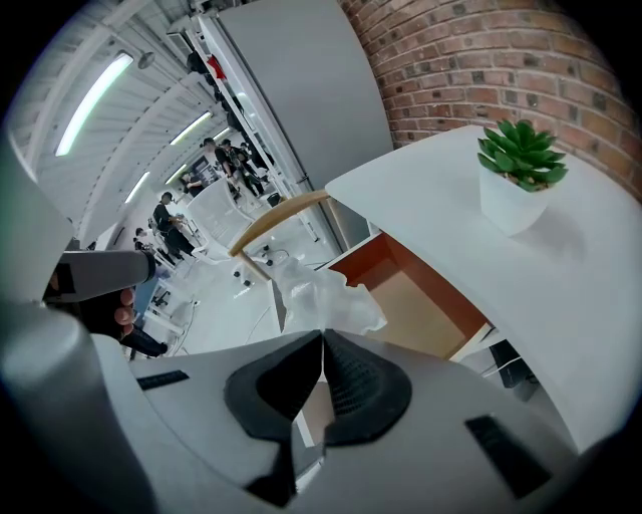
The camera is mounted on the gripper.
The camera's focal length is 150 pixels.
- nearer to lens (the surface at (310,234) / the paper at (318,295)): paper at (318,295)
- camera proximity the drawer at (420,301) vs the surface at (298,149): drawer at (420,301)
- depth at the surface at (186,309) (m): 1.671
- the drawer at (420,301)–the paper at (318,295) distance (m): 0.301
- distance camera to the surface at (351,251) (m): 0.356
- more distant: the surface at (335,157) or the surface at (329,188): surface at (335,157)
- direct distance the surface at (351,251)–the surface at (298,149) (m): 0.487
